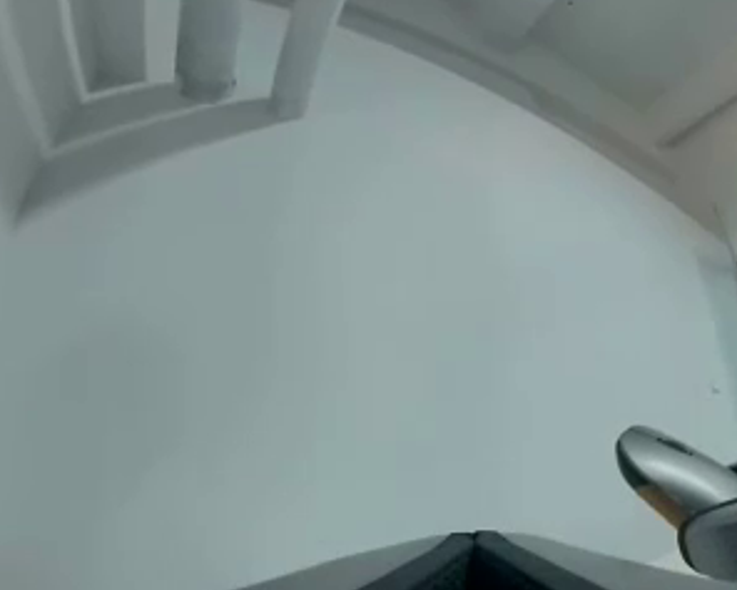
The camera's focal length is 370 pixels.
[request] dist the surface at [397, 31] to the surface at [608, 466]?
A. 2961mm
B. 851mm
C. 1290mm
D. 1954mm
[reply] D
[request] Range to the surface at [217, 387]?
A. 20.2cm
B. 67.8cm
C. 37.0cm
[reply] B
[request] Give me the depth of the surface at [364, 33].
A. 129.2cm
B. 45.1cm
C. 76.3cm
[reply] A
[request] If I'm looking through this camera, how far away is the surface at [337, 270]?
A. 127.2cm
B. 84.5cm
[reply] B
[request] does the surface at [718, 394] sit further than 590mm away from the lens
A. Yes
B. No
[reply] A
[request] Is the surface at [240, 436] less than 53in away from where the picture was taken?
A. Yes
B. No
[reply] A
